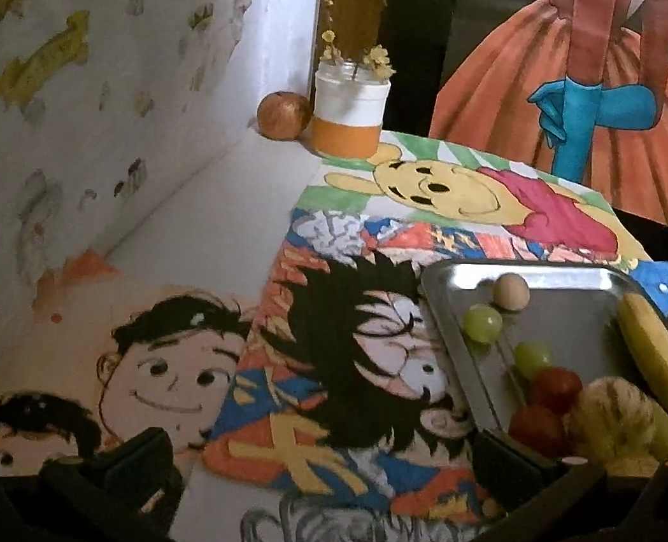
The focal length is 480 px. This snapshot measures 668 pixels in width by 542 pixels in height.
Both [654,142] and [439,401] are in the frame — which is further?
[654,142]

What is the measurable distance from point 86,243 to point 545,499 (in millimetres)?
274

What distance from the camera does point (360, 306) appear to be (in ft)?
1.003

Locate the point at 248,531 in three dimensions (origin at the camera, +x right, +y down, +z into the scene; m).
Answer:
(-0.034, 0.104, 0.167)

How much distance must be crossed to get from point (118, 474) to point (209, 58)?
35.1 cm

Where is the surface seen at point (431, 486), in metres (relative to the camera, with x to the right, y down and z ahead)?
(0.046, 0.099, 0.199)

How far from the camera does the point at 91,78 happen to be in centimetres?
21.4

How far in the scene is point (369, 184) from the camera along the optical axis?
0.474 meters

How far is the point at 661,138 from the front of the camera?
70.0 cm

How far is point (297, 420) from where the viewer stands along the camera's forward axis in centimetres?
22.2

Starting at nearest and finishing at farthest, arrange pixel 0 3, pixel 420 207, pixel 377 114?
pixel 0 3
pixel 420 207
pixel 377 114

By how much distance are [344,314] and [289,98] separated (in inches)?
13.07

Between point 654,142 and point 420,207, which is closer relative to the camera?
point 420,207

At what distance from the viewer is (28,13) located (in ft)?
0.498

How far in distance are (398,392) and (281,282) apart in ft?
0.374

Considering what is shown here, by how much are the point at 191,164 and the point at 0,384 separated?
285mm

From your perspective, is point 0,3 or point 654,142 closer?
point 0,3

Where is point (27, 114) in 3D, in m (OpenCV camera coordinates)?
(-0.137, -0.075, 0.174)

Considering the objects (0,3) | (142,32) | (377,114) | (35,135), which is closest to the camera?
(0,3)

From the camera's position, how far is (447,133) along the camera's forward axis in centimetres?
79.4

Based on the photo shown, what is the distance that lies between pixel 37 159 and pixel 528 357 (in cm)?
28.5

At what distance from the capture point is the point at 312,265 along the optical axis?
337mm

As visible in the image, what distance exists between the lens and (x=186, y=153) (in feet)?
1.385
